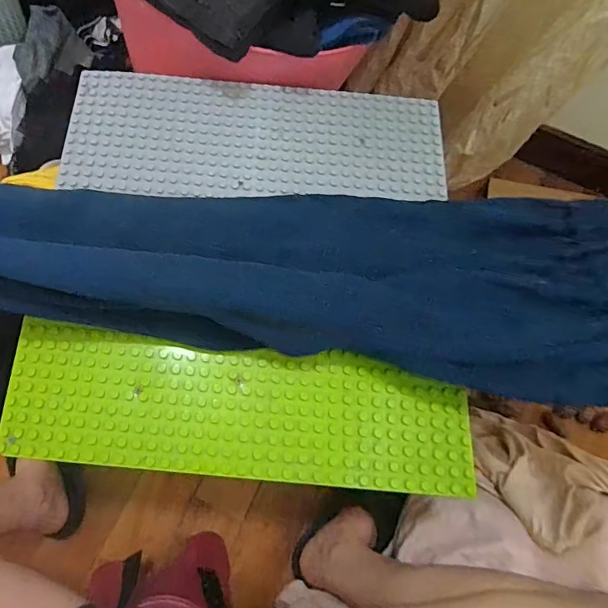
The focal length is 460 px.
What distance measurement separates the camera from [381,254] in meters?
0.57

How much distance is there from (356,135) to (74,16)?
74.8cm

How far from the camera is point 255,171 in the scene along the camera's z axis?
1.914ft

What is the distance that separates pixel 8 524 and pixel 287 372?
0.40 metres

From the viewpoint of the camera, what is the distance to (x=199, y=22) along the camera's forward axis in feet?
1.69

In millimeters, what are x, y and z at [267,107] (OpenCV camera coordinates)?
(-55, -274, 608)

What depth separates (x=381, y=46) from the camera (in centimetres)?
76.6

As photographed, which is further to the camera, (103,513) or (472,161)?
(472,161)

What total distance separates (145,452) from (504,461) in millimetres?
503

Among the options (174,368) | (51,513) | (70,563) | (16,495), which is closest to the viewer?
(174,368)

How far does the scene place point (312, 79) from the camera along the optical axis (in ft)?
2.69

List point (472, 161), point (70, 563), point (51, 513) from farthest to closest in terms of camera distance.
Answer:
point (472, 161) → point (70, 563) → point (51, 513)

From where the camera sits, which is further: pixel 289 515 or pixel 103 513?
pixel 289 515

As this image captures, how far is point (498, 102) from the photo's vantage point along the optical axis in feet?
2.52

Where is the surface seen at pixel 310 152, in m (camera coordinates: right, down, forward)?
(0.003, -0.206, 0.604)

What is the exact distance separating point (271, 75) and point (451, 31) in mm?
302

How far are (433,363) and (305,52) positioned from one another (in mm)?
416

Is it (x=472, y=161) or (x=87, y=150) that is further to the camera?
(x=472, y=161)

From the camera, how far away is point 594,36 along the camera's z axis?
625 millimetres

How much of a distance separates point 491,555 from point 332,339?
1.107 feet

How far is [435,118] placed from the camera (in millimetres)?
660

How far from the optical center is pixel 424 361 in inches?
22.32

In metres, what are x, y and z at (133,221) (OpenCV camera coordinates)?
(-0.218, -0.106, 0.535)
